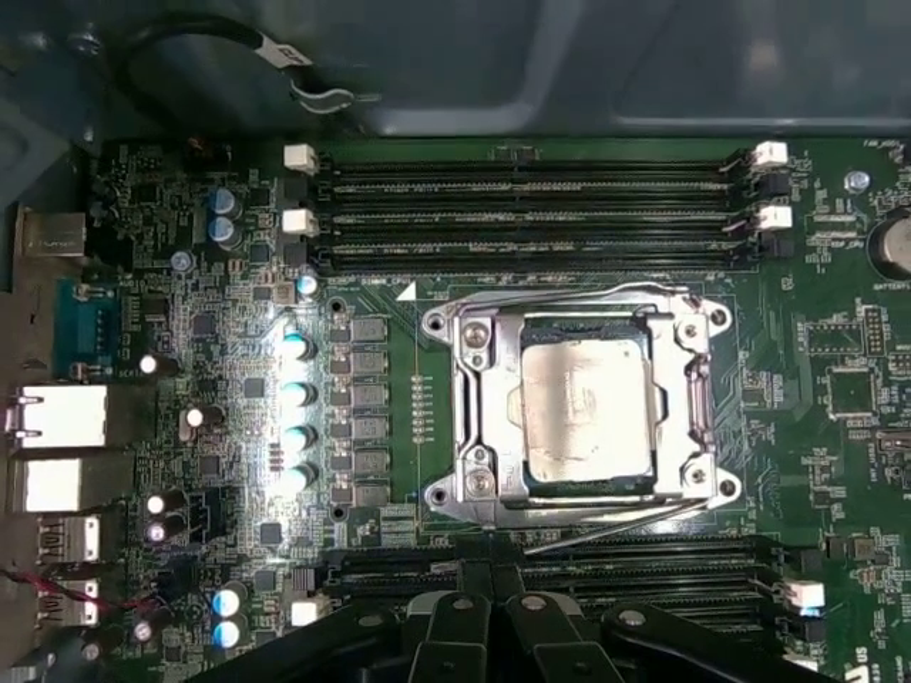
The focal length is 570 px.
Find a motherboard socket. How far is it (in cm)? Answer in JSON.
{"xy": [470, 429], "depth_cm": 18.0}
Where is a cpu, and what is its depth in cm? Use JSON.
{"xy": [587, 413], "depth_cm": 17.8}
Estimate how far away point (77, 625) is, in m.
0.165
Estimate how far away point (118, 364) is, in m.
0.182
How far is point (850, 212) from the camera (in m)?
0.195
